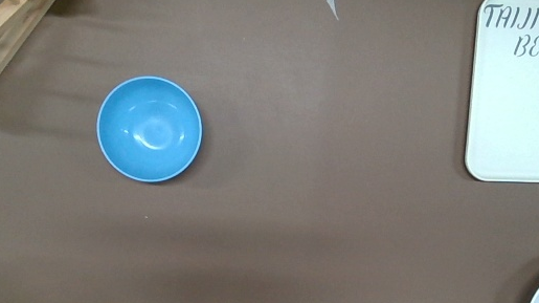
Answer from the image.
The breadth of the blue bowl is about 13 cm.
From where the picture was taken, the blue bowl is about 56 cm away.
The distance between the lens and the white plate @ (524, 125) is 58 cm.
